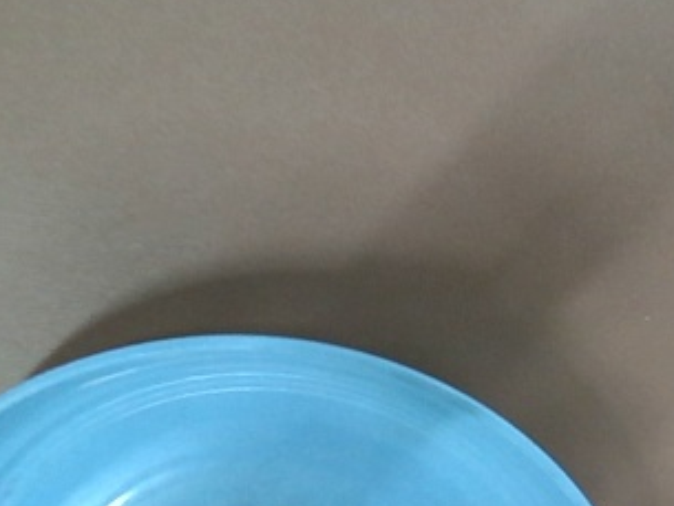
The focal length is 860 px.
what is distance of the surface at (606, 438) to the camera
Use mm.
212

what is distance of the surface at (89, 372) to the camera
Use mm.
194

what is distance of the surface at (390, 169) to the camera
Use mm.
201

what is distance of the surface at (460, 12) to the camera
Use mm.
192

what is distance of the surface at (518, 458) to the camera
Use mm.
198

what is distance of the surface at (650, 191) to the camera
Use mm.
197

